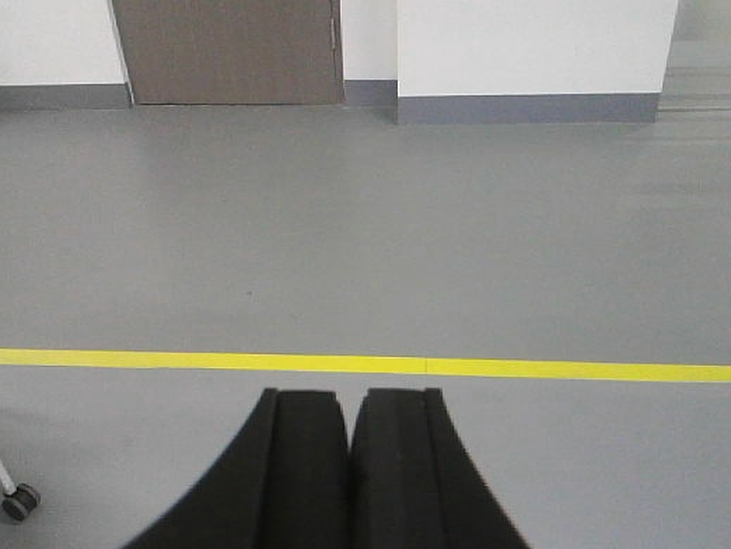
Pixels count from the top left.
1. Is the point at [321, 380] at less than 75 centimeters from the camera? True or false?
False
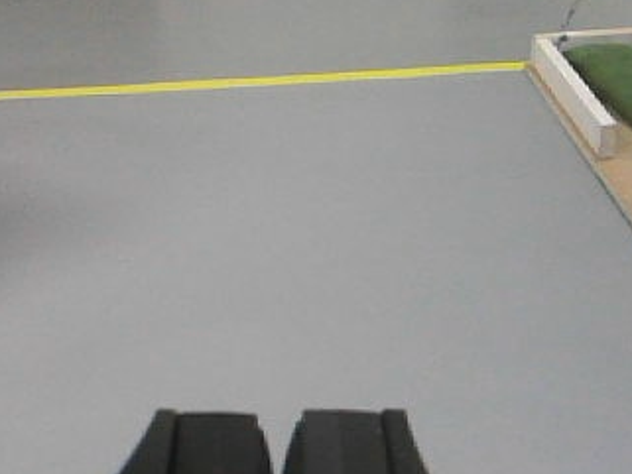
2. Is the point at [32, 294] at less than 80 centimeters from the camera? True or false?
False
